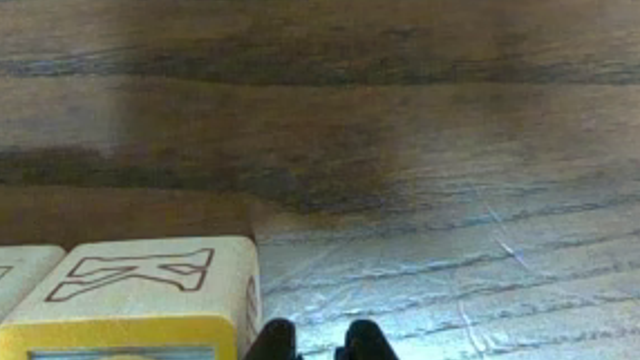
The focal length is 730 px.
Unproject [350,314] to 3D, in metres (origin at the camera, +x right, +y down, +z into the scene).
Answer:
(0.005, 0.021, 0.120)

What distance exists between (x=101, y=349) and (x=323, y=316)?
0.041 m

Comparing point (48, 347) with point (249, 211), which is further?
point (249, 211)

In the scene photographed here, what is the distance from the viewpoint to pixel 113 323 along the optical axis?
0.088 metres

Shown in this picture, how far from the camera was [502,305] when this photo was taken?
120mm

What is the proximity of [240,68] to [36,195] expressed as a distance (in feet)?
0.125

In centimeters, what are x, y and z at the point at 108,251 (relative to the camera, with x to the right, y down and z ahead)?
(-3.1, 1.0, 10.9)

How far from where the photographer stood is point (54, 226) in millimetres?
116

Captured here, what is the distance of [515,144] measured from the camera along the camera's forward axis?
0.113 meters

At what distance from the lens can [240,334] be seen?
0.091 metres

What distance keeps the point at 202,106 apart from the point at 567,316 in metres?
0.067

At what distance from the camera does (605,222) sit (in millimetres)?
116

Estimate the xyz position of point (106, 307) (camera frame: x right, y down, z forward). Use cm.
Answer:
(-2.6, 1.6, 9.1)

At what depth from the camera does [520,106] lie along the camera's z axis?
0.112 metres

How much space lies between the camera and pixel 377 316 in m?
0.120

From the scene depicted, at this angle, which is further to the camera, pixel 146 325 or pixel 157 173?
pixel 157 173

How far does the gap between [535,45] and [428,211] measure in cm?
3.0

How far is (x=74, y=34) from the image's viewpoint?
0.109 m

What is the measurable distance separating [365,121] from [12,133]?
55mm
